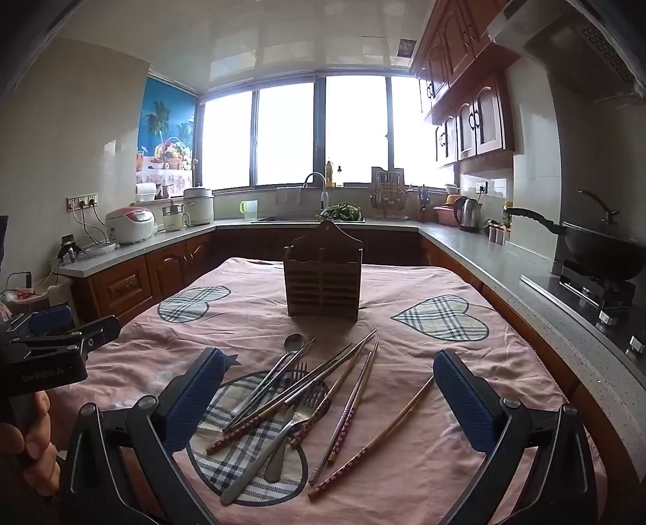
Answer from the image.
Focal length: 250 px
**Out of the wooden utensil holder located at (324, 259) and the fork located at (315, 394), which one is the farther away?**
The wooden utensil holder is further away.

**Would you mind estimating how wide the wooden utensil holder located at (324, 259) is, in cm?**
14.4 centimeters

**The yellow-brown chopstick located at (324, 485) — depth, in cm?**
I'd say 16.3 centimeters.

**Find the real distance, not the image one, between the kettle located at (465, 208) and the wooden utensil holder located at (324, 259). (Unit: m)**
About 1.413 meters.

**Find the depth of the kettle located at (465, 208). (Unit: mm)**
The camera is 1438 millimeters from the kettle located at (465, 208).

